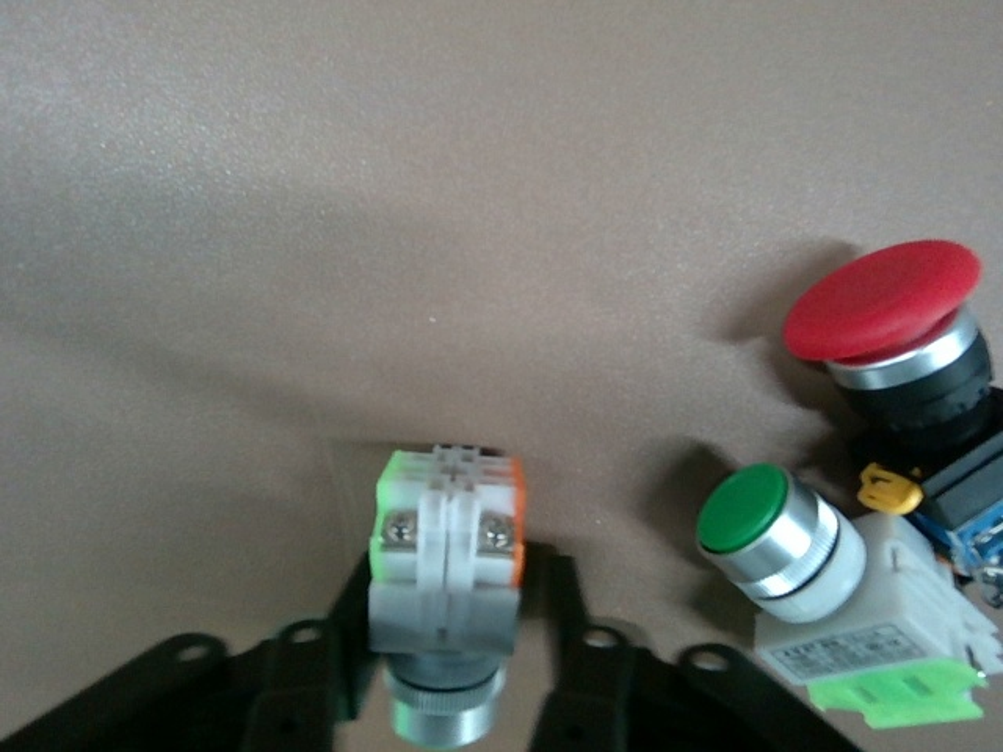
To pick up the green-capped button, how wide is it across? Give it in cm.

2.4 centimetres

Guess how far the green-capped button is from the lens. Give it in cm.

13.3 centimetres

